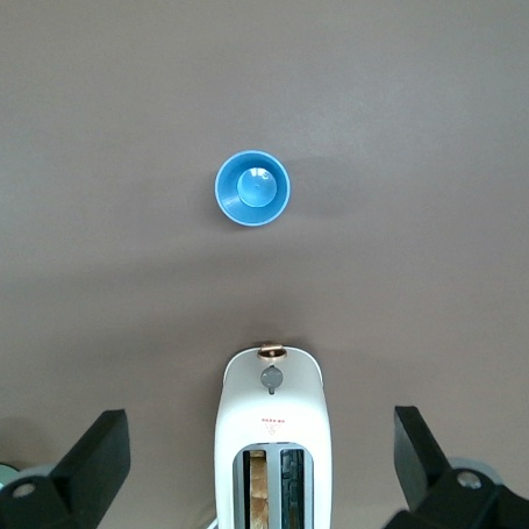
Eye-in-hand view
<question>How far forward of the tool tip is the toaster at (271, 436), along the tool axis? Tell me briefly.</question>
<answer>Approximately 29.6 cm.</answer>
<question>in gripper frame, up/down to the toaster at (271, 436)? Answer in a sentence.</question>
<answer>The toaster at (271, 436) is 17.3 cm down.</answer>
